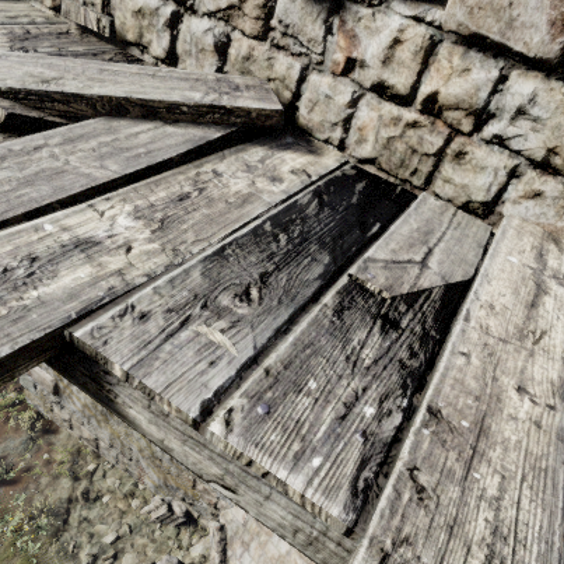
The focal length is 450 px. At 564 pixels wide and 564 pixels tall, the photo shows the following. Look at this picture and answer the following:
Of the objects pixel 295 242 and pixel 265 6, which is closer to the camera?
pixel 295 242

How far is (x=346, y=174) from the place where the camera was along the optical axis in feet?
8.80

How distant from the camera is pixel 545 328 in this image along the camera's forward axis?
176 centimetres

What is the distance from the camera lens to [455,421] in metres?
1.36

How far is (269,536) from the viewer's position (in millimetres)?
5451

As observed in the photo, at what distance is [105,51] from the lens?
10.9 ft

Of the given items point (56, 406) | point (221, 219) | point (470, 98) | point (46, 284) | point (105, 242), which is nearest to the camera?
point (46, 284)

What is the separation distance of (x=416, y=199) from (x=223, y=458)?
6.38 ft

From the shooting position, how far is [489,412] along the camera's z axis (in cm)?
140

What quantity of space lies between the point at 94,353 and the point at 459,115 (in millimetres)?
2131

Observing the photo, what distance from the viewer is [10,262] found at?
1527mm

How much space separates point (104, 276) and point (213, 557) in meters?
5.49

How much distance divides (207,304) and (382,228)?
1092mm

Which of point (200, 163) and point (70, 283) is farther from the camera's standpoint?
point (200, 163)

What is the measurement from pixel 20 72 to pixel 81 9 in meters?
1.43

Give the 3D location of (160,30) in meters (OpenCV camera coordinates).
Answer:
(-0.82, -1.74, 3.17)

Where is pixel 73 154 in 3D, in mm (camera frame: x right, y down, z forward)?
(-889, -554, 2042)

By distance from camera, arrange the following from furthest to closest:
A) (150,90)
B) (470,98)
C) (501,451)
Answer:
(150,90) > (470,98) > (501,451)

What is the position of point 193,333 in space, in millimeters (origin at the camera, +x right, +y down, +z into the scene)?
(-275, 166, 1483)

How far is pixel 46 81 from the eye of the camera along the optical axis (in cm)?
230

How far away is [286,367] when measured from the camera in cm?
145

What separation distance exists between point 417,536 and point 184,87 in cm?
242

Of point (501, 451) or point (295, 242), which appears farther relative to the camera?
point (295, 242)
